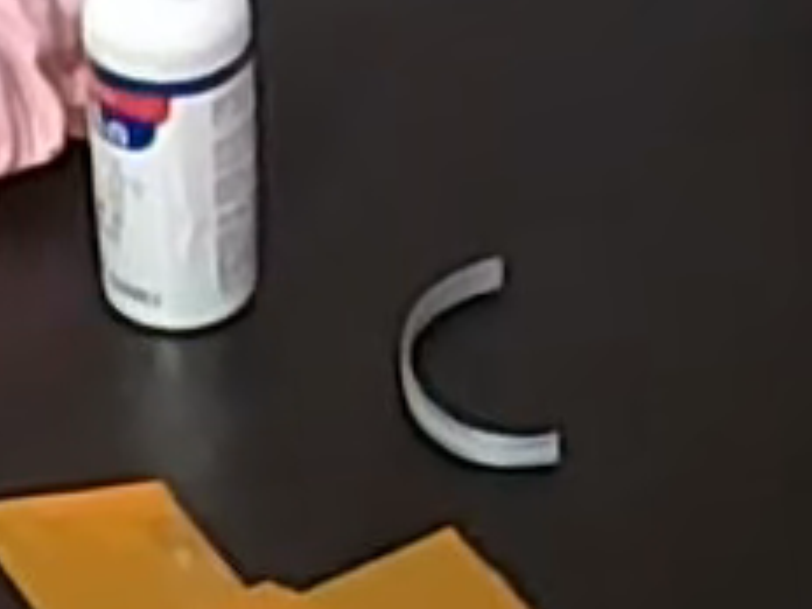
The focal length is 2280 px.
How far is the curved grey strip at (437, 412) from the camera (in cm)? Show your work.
Edges: (468, 262), (536, 472)
True size ≈ 5.4 cm
Apparent size = √((536 − 468)² + (472 − 262)²) = 221 px
Depth = focal length × true size ÷ apparent size = 2280 × 5.4 ÷ 221 = 55.7 cm
